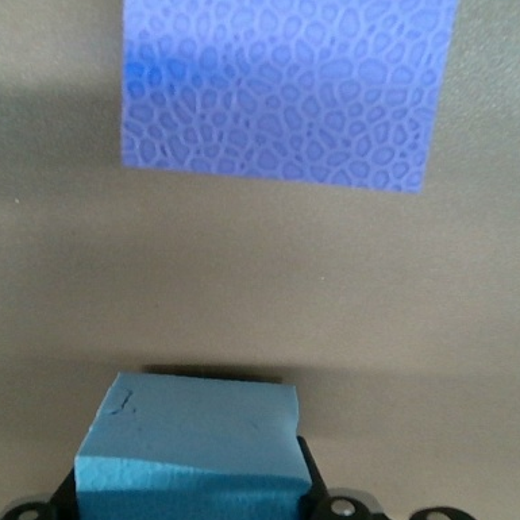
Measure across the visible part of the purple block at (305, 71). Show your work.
True size ≈ 5.8 cm
Edge pixels: (122, 69), (442, 74)
Apparent size = √((442 - 122)² + (74 - 69)²) = 320 px
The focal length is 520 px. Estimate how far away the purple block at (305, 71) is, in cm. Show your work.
Depth = focal length × true size / apparent size = 520 × 5.8 / 320 = 9.4 cm
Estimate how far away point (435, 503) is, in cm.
18.8
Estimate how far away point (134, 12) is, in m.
0.091
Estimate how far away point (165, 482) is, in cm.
11.9
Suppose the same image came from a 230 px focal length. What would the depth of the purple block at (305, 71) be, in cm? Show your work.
Depth = focal length × true size / apparent size = 230 × 5.8 / 320 = 4.2 cm
